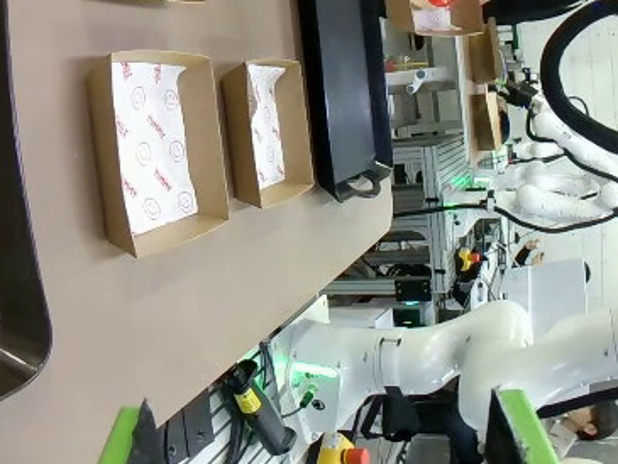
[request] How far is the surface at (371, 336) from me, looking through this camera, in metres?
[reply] 1.022
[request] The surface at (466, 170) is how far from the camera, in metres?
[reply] 3.026
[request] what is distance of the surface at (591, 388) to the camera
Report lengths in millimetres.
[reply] 847
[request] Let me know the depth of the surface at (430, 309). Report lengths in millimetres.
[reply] 2891
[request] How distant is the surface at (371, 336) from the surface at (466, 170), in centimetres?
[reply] 217.5
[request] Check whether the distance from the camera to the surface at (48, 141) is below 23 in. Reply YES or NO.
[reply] YES
